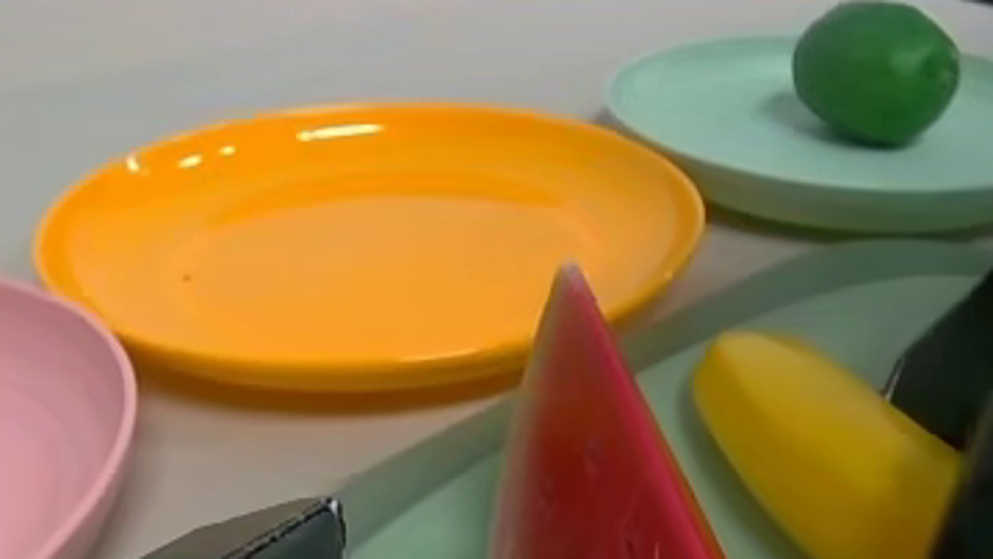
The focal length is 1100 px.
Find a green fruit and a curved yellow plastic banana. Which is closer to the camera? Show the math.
Green fruit: pixel (878, 67), depth ≈ 40.0 cm
Curved yellow plastic banana: pixel (822, 449), depth ≈ 21.6 cm
Depths: 21.6 < 40.0
Closer to the camera: curved yellow plastic banana
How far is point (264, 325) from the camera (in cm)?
30.2
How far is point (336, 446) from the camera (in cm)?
25.9
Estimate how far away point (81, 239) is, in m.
0.32
